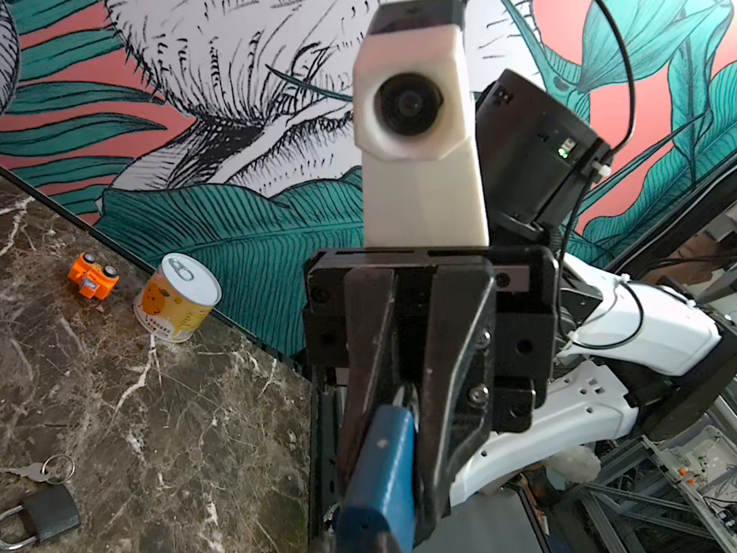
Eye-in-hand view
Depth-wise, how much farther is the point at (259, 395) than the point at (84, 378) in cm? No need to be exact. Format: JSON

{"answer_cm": 16}

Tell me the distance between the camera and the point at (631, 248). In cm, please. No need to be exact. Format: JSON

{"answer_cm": 72}

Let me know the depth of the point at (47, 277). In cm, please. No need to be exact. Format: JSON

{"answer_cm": 45}

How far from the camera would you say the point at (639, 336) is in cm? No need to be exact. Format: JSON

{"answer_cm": 34}

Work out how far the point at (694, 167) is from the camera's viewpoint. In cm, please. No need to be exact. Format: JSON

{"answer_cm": 68}

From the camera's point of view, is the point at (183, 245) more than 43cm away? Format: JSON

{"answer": true}

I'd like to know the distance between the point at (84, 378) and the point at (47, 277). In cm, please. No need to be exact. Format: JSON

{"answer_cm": 12}

